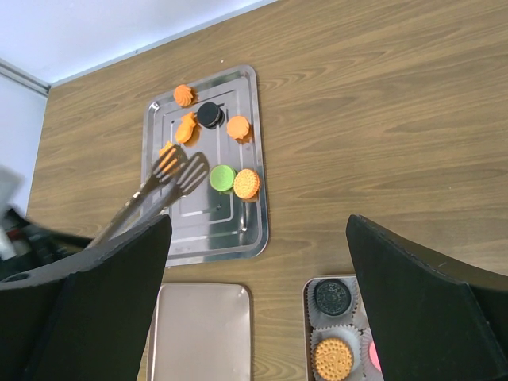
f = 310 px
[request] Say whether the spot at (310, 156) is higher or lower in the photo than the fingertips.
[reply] higher
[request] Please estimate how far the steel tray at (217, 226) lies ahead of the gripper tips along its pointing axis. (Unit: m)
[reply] 0.205 metres
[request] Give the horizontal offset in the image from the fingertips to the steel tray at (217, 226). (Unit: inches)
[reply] left: 2.6 inches
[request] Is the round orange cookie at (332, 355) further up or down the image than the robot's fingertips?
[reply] down
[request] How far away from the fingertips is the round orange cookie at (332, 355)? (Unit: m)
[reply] 0.320 metres
